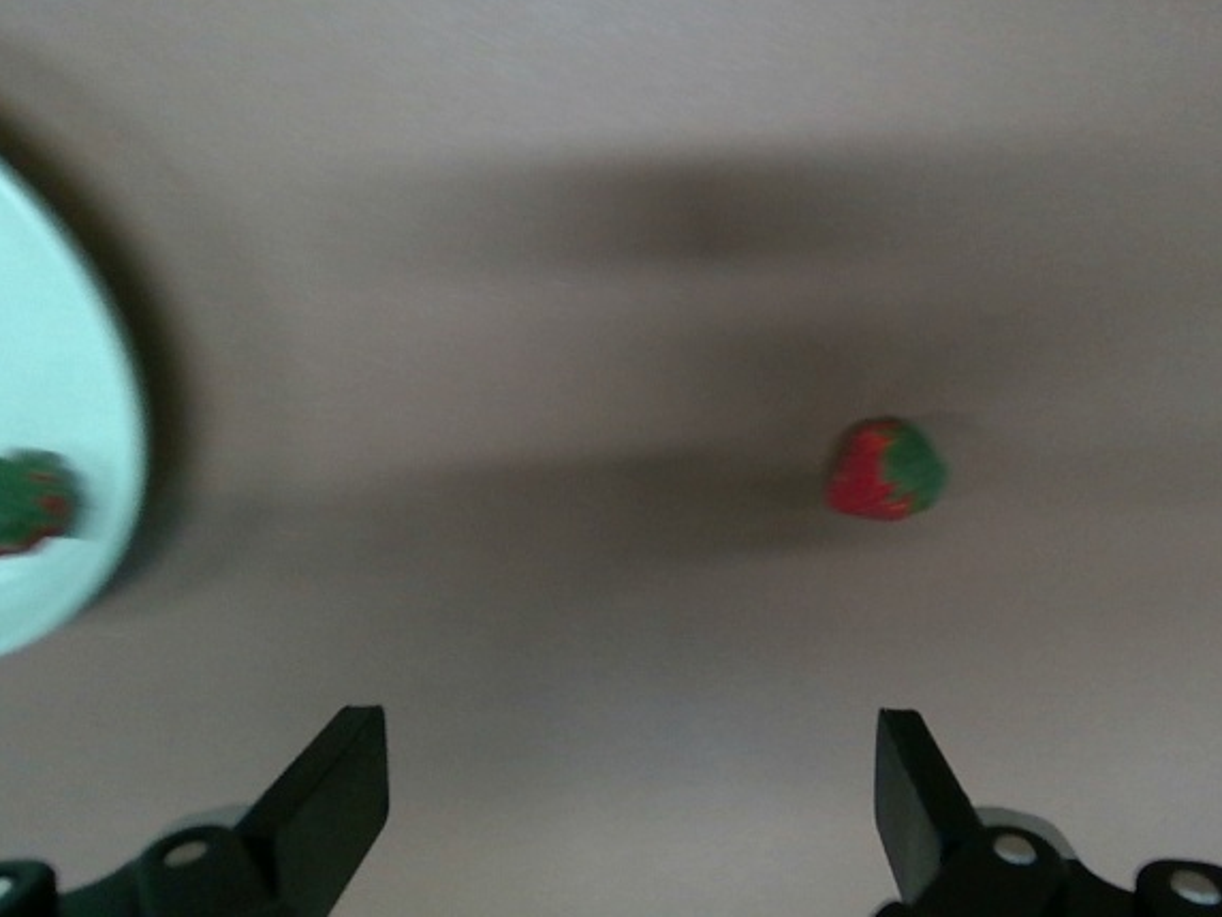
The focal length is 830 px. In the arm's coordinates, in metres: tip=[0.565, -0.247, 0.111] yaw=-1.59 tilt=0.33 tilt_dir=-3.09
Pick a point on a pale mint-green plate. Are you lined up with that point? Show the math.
Pale mint-green plate: at (69, 394)
Spot straight below the gripper: (644, 458)
Error right in the picture: about -0.174 m
Error up in the picture: about 0.032 m
Picture right, in the arm's axes = (cos(yaw), sin(yaw)) = (cos(-1.59), sin(-1.59)) = (-0.019, -1.000)
Picture up, in the arm's axes = (-sin(yaw), cos(yaw)) = (1.000, -0.019)
Move = error right * picture right + error up * picture up = -0.174 * (-0.019, -1.000) + 0.032 * (1.000, -0.019) = (0.035, 0.173) m
New position = tip + move = (0.565, -0.247) + (0.035, 0.173) = (0.600, -0.074) m
Distance to move = sqrt(0.035^2 + 0.173^2) = 0.177 m
Lined up (within 0.02 m)? 0.177 >= 0.02, so no
